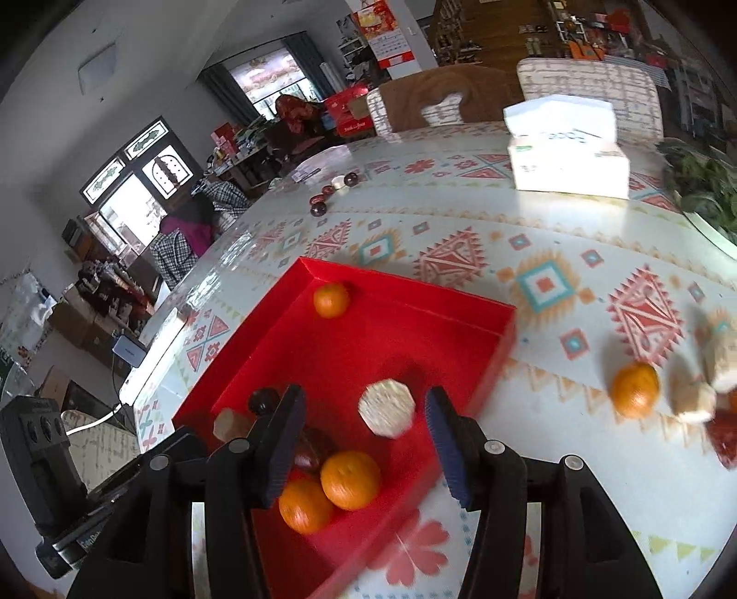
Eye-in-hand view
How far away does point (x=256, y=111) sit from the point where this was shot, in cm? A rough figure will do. Approximately 402 cm
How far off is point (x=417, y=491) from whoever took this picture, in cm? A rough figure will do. Approximately 12 cm
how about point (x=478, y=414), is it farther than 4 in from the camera Yes
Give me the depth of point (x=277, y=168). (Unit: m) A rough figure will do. Approximately 3.14 m
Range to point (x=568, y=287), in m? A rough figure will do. Approximately 0.17 m
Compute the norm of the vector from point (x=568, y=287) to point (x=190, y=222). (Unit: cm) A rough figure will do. Approximately 115 cm
